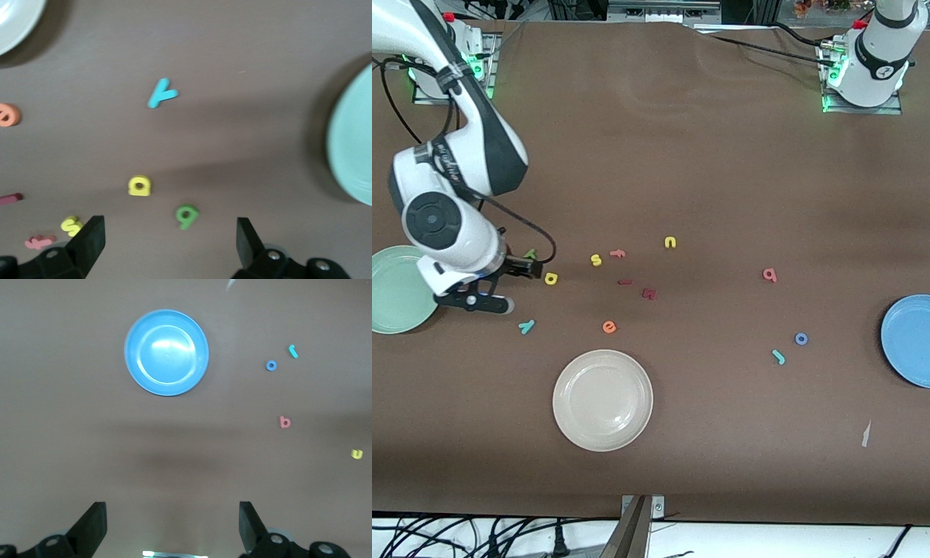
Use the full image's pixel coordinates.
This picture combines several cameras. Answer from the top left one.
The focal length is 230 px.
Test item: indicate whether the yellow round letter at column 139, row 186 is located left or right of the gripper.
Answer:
Left
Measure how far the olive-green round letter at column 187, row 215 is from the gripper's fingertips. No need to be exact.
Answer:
~14 cm
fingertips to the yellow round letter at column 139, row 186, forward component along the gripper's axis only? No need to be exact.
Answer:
~12 cm
